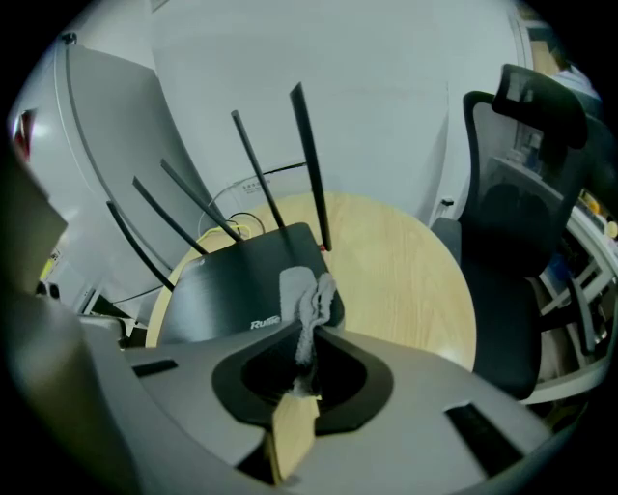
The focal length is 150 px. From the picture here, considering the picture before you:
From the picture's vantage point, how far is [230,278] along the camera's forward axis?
183 millimetres

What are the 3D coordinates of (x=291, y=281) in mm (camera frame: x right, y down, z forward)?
(-17, 34, 140)

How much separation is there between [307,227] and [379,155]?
414mm

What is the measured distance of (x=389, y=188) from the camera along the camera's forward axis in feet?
1.615

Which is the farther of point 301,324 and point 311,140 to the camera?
point 311,140

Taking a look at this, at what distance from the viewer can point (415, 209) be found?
1.802 ft

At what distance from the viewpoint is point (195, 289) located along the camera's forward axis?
182 millimetres

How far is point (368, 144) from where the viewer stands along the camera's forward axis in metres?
0.396

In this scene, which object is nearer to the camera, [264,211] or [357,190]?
[264,211]

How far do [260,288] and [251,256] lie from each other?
6.3cm

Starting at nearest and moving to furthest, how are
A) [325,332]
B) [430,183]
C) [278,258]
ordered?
[325,332]
[278,258]
[430,183]

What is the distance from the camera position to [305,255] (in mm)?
185

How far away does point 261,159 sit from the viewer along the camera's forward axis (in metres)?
0.416

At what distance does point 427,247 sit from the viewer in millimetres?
202

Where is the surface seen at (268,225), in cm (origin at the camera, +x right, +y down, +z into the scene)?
(-9.8, -5.2, 35.2)

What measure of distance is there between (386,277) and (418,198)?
0.544m

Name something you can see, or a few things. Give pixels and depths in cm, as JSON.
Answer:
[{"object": "black router", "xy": [232, 285], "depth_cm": 17.4}, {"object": "grey cloth", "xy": [307, 296], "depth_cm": 11.8}]

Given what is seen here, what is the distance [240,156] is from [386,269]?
20.06 inches
